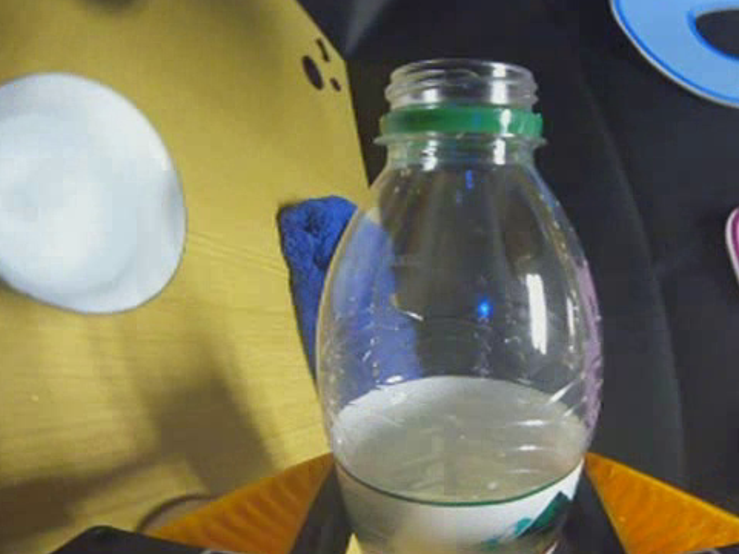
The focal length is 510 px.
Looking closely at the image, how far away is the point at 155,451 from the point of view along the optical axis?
16.9 centimetres

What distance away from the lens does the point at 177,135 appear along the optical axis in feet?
0.729

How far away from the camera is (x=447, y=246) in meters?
0.088

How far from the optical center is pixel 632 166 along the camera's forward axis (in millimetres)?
378

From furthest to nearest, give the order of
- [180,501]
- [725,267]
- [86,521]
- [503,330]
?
[725,267], [180,501], [86,521], [503,330]

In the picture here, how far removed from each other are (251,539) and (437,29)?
0.536 meters

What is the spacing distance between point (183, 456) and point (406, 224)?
158mm

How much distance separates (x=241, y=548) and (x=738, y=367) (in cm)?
43.3

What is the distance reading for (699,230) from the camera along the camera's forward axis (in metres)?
0.349

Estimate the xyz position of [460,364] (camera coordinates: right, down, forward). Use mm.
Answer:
(16, 18, 87)

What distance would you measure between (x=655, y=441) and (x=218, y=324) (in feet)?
1.293

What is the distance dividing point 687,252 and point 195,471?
0.408 meters

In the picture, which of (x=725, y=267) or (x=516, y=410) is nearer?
(x=516, y=410)

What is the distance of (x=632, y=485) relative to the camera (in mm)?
101

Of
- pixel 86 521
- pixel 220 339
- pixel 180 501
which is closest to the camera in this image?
pixel 86 521

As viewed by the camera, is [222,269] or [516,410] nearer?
[516,410]

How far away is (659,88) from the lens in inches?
13.86

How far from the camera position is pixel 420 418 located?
9.0cm

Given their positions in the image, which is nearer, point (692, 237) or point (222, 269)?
point (222, 269)

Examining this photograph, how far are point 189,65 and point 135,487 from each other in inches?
9.21

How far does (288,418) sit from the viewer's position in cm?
26.4

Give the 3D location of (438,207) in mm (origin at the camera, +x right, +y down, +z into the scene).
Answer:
(13, -15, 90)

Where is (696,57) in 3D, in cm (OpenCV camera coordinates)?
(28.1, -23.0, 32.2)
